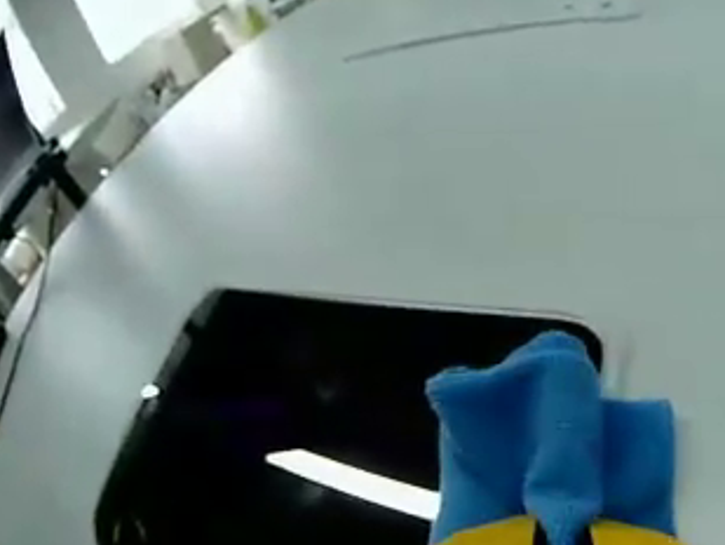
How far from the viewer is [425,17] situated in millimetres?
508

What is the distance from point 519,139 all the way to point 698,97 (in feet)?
0.344

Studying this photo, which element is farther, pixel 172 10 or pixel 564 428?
pixel 172 10

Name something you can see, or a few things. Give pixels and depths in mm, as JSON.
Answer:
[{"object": "cloth", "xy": [545, 445], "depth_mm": 107}]

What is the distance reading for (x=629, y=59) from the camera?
0.270 metres

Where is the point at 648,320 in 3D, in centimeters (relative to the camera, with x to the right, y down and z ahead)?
(9.6, 1.6, 14.7)

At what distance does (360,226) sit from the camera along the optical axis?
0.864 feet

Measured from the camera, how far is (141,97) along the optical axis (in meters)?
4.622

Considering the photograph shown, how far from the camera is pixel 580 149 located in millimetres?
226

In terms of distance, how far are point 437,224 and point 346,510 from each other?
0.137 metres

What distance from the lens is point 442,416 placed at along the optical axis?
0.127 metres

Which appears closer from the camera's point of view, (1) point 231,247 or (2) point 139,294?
(1) point 231,247

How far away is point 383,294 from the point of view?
0.218m

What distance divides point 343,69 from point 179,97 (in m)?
4.740

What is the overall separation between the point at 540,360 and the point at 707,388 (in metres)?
0.059

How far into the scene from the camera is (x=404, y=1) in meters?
0.615

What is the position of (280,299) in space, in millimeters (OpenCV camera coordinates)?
(-42, 13, 246)

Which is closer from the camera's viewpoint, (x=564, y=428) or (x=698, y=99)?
(x=564, y=428)
